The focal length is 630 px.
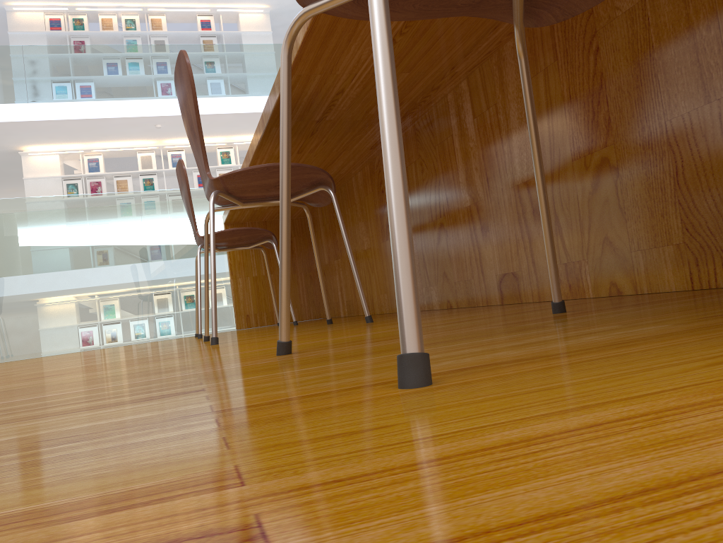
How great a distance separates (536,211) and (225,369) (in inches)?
35.0

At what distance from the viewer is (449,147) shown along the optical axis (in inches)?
65.4

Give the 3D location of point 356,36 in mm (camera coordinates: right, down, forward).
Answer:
(-9, -453, 1208)

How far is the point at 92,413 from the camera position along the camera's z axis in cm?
38

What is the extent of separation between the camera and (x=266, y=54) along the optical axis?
852 centimetres

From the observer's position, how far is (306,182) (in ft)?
5.07

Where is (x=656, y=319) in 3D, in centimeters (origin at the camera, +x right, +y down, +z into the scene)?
(24, 4, 52)

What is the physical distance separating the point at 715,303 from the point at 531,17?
15.1 inches

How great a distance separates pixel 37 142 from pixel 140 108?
1.62m

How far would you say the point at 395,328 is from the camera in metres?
0.99

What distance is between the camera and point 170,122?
8.25m

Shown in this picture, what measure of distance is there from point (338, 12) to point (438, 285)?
4.00ft

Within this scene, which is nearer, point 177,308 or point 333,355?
point 333,355

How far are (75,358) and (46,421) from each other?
164 centimetres

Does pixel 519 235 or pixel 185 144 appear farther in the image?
pixel 185 144

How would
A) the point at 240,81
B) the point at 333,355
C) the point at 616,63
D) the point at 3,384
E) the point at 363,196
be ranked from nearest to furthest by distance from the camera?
the point at 333,355, the point at 3,384, the point at 616,63, the point at 363,196, the point at 240,81

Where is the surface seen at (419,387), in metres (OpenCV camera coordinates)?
(0.03, 0.06, 0.31)

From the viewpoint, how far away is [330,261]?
9.99 feet

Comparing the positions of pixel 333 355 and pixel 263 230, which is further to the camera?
pixel 263 230

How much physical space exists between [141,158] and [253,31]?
2.59m

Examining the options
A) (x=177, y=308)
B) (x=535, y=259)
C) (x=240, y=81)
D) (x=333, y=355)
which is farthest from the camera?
(x=240, y=81)

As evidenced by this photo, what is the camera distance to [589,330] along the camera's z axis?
1.63 ft

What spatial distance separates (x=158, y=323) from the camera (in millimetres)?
3164
